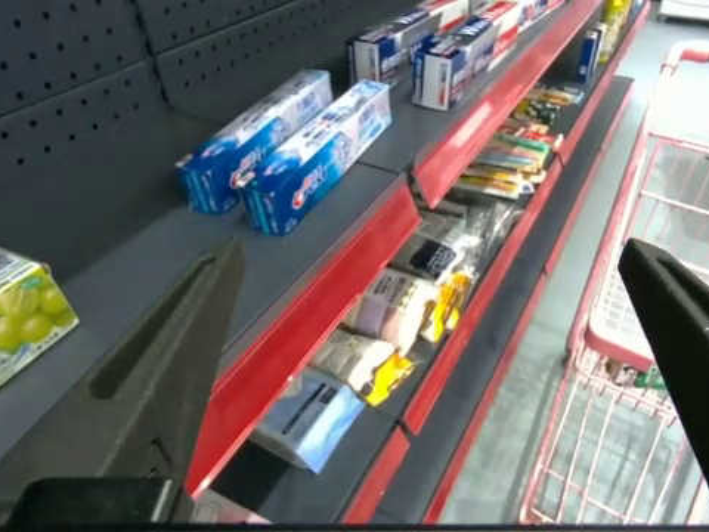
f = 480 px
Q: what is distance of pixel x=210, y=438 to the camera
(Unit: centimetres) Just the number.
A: 28.2
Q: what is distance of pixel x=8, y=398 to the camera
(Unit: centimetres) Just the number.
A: 29.5
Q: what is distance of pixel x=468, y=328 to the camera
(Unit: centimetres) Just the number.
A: 86.7
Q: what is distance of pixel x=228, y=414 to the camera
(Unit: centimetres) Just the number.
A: 29.1
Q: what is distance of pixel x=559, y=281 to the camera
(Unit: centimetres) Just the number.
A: 155.5
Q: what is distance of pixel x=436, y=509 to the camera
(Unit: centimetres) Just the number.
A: 101.3
